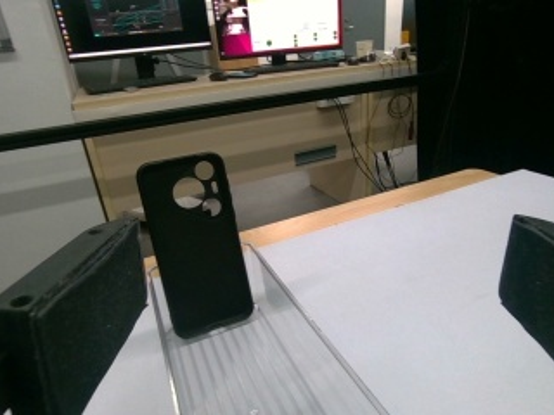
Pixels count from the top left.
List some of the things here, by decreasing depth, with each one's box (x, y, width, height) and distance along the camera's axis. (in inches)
1. black keyboard: [244, 61, 95, 13]; 68.9 in
2. computer monitor: [211, 0, 132, 66]; 68.1 in
3. computer monitor: [52, 0, 159, 78]; 59.5 in
4. wooden desk: [73, 61, 344, 60]; 57.2 in
5. black keyboard: [83, 74, 114, 21]; 56.2 in
6. wooden desk: [241, 169, 256, 78]; 23.4 in
7. black phone case: [137, 154, 117, 185]; 13.7 in
8. clear plastic tray: [152, 246, 236, 169]; 12.7 in

